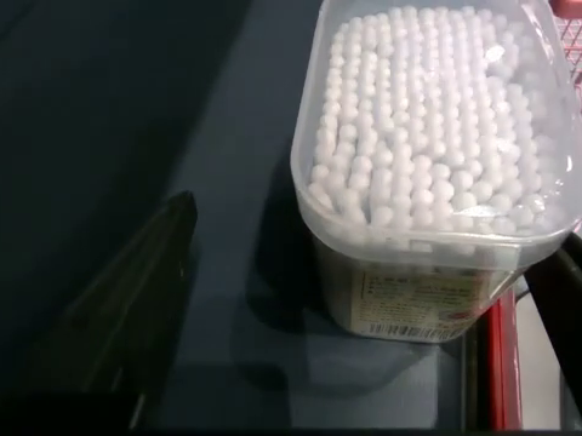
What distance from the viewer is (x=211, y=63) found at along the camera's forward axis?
0.231 meters

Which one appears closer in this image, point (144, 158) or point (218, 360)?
point (218, 360)

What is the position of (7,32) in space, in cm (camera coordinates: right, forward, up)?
(-17.6, 26.4, 11.6)

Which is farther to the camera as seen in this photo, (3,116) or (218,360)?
(3,116)

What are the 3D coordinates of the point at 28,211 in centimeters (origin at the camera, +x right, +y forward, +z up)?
(-13.0, 20.8, 0.3)

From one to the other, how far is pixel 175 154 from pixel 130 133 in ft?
0.105

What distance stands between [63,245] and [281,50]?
151 mm

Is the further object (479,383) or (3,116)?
(3,116)

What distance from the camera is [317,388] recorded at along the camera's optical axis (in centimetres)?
14.3

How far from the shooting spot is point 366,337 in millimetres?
147

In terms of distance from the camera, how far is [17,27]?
26.7cm

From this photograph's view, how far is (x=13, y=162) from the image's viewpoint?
0.223 meters

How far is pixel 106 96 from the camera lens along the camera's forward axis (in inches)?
9.22

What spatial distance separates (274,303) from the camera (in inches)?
6.35

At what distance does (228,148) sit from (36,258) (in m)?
0.103

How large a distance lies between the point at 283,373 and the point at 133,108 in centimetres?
16.4

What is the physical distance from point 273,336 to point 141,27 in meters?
0.212

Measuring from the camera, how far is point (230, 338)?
0.517 ft

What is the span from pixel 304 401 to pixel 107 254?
112mm

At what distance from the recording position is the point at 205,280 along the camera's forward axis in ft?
0.557

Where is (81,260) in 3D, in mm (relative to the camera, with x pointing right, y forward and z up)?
(-96, 191, -20)
